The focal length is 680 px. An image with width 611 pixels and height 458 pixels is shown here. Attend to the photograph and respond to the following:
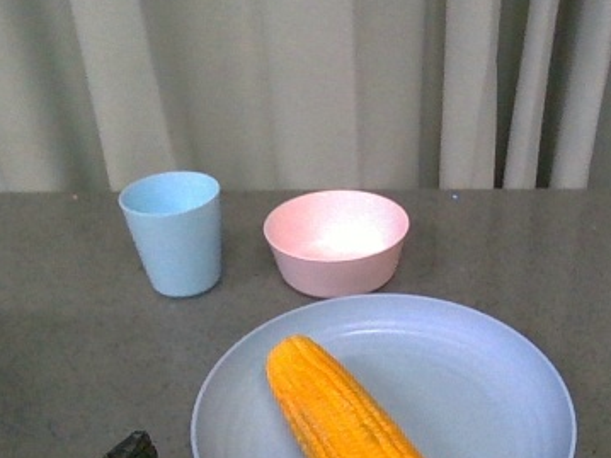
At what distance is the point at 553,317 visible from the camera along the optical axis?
0.507 metres

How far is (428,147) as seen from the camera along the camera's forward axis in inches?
28.51

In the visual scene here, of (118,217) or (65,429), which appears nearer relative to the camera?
(65,429)

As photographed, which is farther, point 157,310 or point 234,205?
point 234,205

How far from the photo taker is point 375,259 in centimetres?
52.7

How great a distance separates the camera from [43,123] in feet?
2.463

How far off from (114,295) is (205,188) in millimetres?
116

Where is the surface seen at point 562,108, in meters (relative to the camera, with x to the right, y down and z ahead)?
(0.259, -0.122, 0.672)

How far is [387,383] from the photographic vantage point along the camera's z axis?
0.443 metres

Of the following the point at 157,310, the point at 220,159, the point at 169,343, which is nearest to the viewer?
the point at 169,343

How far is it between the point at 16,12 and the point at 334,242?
1.240 feet

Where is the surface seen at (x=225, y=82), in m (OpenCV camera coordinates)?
(-0.080, -0.148, 0.723)

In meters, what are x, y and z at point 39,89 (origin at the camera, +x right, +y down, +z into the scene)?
(-0.268, -0.140, 0.737)

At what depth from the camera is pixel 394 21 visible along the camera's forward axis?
2.129 feet

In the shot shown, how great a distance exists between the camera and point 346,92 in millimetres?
666

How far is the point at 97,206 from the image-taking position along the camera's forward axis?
732 mm

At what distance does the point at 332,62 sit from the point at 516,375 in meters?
0.357

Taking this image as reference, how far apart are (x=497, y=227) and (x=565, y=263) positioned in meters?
0.085

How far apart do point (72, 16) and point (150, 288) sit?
290 mm

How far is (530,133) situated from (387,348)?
0.319 metres

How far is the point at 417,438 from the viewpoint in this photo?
396mm

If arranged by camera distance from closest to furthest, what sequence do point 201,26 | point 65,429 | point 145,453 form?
point 145,453, point 65,429, point 201,26

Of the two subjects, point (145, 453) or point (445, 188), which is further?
point (445, 188)
